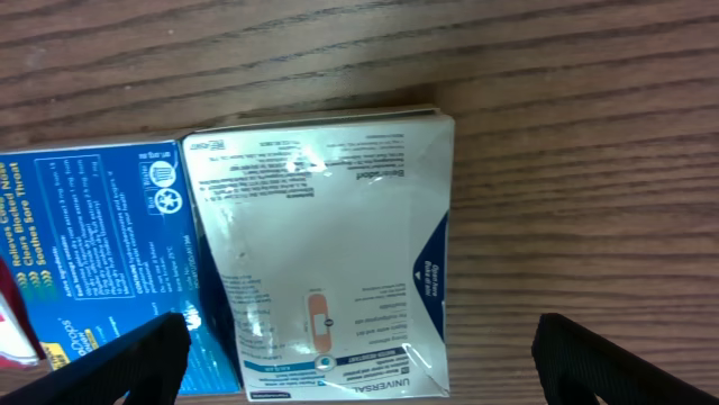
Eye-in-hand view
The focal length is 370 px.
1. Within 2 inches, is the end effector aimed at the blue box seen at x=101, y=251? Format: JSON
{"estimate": false}
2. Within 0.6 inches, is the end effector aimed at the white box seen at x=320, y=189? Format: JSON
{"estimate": false}
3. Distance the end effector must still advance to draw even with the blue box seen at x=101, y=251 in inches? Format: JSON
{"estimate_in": 1.6}
